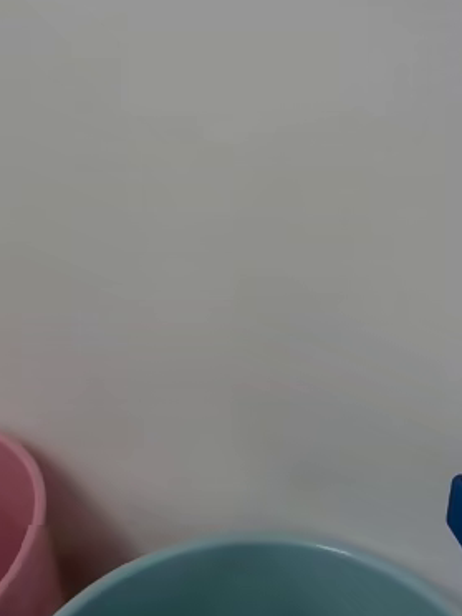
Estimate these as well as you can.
For this image, determine the depth of the spot at pixel 386,582. A rough figure will do.
23 centimetres
Would the spot at pixel 37,328 be farther from the viewpoint than the spot at pixel 340,17?
Yes
Estimate the camera's range to the spot at pixel 212,381. A rough figure will do.
24 centimetres
